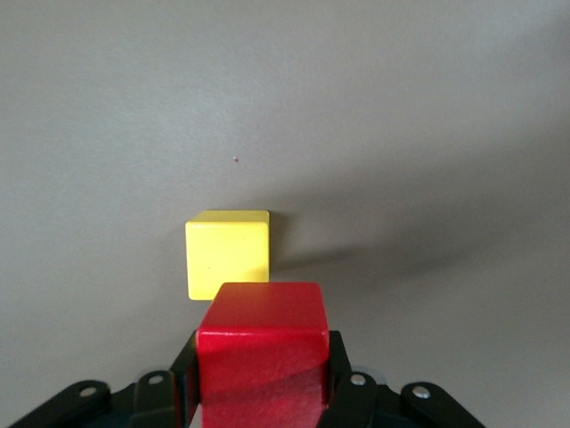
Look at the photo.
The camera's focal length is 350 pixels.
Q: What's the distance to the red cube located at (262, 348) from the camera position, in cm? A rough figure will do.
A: I'd say 13 centimeters.
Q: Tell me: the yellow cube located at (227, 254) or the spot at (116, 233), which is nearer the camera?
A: The yellow cube located at (227, 254) is the nearer one.
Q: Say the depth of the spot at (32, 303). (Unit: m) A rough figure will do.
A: Roughly 0.26 meters from the viewpoint.
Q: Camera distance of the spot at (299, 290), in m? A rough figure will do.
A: Roughly 0.17 meters.
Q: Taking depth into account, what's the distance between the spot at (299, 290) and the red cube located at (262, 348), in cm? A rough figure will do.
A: Around 4 centimeters, point to point.
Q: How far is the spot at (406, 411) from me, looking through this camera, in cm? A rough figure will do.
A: 10 centimeters, roughly.
